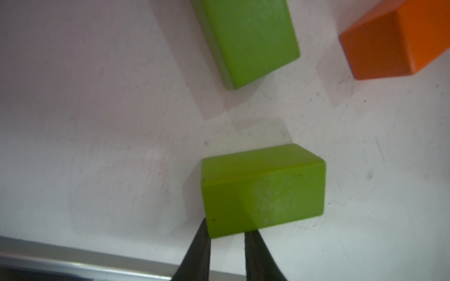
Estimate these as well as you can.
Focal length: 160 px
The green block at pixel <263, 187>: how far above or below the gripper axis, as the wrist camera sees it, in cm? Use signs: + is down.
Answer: -3.5
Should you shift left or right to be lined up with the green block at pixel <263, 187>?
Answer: right
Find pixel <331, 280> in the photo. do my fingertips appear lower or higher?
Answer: higher
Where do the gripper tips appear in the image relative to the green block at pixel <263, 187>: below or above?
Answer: below
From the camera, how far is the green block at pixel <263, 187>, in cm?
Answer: 7.4
